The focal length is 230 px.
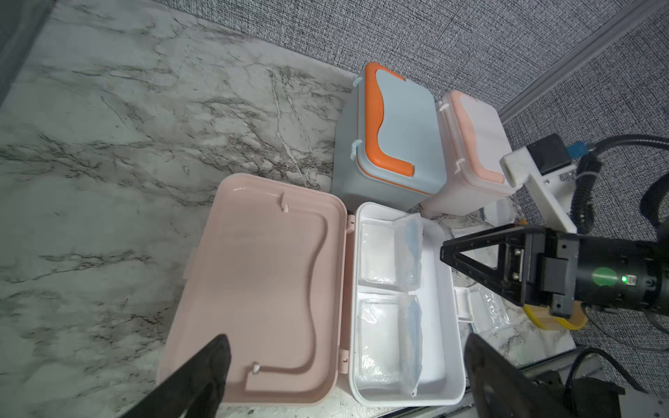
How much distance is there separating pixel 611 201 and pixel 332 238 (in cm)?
79.3

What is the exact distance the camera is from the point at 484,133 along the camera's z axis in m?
0.474

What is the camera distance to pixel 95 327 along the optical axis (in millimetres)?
261

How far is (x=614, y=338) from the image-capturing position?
0.585 m

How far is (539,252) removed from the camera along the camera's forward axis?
0.657ft

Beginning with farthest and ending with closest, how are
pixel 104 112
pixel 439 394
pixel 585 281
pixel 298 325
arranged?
pixel 104 112 → pixel 439 394 → pixel 298 325 → pixel 585 281

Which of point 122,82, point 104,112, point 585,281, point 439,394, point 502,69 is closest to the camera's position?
point 585,281

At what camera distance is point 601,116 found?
2.108 ft

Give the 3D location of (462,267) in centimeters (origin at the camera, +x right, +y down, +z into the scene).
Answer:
(12.5, 5.3, 24.1)

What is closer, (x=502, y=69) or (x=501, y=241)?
(x=501, y=241)

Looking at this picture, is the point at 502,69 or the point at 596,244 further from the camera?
the point at 502,69

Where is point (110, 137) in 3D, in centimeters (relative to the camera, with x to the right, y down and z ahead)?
(-32.9, -10.2, 33.3)

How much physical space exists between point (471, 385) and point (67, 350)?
0.381m

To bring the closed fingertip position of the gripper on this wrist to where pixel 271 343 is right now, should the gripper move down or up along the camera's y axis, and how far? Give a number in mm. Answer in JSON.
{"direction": "down", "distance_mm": 76}

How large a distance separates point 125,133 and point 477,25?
79.2cm

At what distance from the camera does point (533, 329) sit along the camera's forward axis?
0.550 metres

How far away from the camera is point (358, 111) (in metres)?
0.378

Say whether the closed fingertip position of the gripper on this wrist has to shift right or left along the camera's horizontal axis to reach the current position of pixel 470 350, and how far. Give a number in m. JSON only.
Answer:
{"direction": "right", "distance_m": 0.049}

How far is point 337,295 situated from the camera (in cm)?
26.9

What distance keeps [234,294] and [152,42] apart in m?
0.458

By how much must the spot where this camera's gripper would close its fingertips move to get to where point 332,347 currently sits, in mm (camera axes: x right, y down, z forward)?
(-10, 83, 152)

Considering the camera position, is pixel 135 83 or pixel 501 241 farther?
pixel 135 83

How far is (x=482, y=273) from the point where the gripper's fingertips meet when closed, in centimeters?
18.8

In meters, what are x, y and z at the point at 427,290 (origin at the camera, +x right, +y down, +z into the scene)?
(0.122, 0.104, 0.335)

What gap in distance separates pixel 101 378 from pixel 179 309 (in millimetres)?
136

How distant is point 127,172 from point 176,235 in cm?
10.9

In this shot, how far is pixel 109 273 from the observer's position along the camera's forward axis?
28.1cm
